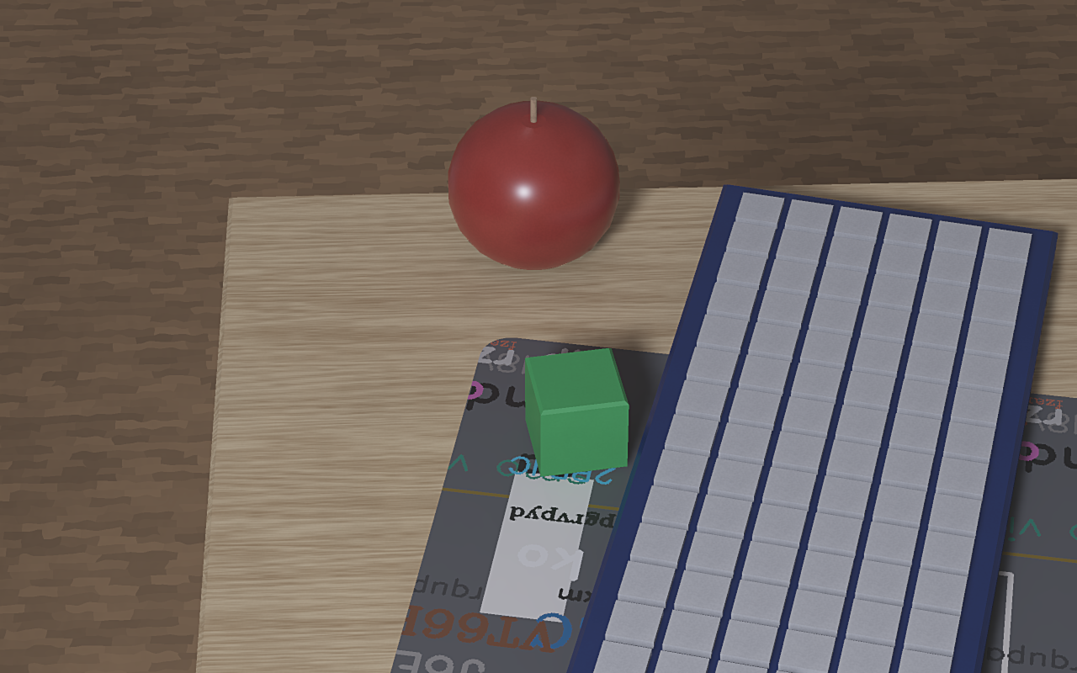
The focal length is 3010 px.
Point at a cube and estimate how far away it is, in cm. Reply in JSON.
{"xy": [576, 412], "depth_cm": 104.3}
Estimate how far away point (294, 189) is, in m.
2.568
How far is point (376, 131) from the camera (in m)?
2.632
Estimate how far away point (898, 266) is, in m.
1.125
